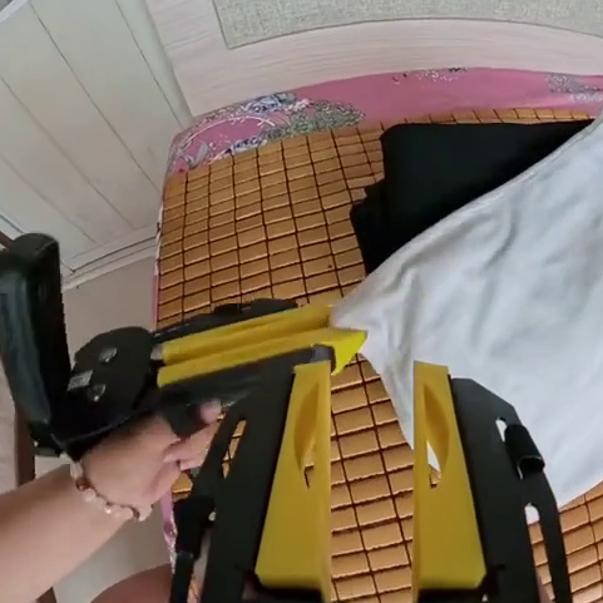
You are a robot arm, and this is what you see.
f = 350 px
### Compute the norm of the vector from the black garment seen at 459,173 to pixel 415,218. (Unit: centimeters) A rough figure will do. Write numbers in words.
Four centimetres

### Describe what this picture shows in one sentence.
Two black and yellow grippers, one held by a hand wearing a bracelet, are over a bed with a brown tiled mat, where a white cloth lies partly over a folded black one.

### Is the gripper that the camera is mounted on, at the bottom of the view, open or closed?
It is open

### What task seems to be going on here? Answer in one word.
Folding

